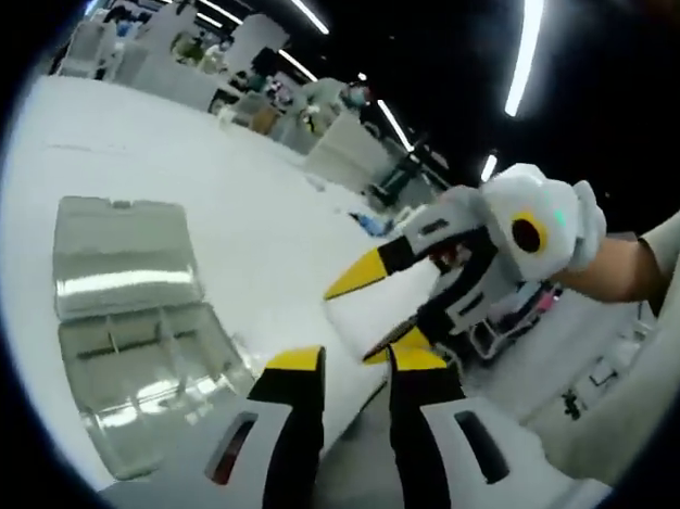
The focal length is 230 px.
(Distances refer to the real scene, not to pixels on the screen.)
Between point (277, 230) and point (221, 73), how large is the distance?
3.368 meters

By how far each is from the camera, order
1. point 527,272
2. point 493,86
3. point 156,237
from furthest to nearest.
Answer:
point 493,86 > point 156,237 > point 527,272

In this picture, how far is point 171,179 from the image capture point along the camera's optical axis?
0.344m

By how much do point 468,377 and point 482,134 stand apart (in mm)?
3827

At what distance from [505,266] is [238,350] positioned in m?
0.235

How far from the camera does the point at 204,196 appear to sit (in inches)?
15.43

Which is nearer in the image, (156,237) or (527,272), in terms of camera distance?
(527,272)

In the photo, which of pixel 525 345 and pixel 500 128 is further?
pixel 500 128

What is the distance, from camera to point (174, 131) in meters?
0.475

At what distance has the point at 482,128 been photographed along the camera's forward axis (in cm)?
293.3

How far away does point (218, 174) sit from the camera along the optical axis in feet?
1.631

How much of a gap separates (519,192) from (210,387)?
11.51 inches

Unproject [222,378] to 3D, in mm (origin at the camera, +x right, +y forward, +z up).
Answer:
(-120, 186, -124)

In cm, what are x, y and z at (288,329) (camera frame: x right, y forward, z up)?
(-7.4, 31.0, -10.6)

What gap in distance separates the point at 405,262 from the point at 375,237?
3.003 feet

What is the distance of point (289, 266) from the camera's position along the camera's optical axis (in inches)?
16.91

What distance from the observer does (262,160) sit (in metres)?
0.816

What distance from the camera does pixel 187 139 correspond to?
50.2cm

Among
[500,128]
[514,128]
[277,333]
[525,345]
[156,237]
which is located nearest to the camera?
[156,237]

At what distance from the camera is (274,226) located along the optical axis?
50.2cm

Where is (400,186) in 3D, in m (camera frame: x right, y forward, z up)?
(0.580, 2.112, 0.662)

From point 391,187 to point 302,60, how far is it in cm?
386.2

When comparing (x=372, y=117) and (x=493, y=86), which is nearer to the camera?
(x=493, y=86)
